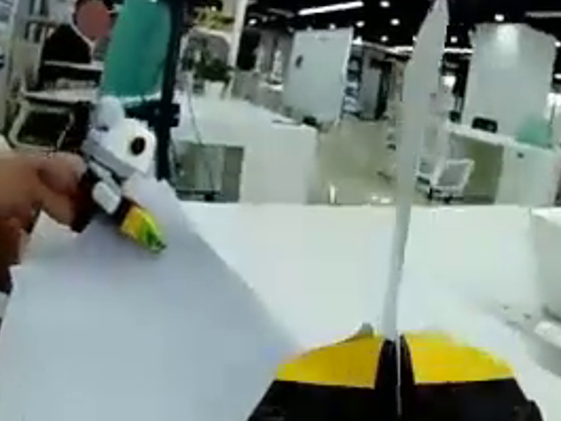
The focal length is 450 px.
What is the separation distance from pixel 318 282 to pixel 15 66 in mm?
4437

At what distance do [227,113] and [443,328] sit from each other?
88.17 inches

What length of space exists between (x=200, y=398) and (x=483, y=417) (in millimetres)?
315

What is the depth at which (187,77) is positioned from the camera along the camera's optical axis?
3404mm

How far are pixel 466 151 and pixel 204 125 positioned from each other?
266.5 centimetres

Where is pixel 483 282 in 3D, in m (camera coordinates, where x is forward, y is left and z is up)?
(0.623, -0.301, -0.118)

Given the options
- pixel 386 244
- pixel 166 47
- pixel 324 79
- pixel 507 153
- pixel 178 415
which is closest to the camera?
pixel 178 415

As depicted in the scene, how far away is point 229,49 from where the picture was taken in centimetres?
350.3

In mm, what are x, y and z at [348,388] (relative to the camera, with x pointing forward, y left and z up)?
(89, -12, -38)

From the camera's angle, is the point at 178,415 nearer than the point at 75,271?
Yes

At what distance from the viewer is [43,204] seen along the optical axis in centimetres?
48.5

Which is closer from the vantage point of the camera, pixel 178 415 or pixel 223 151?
pixel 178 415

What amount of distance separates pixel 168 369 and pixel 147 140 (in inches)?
10.21

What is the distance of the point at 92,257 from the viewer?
54.3 cm

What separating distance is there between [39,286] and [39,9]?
5139 millimetres

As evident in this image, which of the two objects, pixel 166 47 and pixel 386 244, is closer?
pixel 386 244

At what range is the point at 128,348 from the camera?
39.1cm

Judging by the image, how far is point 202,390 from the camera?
0.354m

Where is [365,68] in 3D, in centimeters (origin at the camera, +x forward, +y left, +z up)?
(521.9, -101.5, 174.4)

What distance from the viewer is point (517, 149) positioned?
330.2 centimetres

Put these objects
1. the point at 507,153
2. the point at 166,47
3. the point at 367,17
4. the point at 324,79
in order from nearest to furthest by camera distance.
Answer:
the point at 166,47 → the point at 324,79 → the point at 507,153 → the point at 367,17

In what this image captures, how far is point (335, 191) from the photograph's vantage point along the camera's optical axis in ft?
13.702

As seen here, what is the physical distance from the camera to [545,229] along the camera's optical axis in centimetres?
46.7
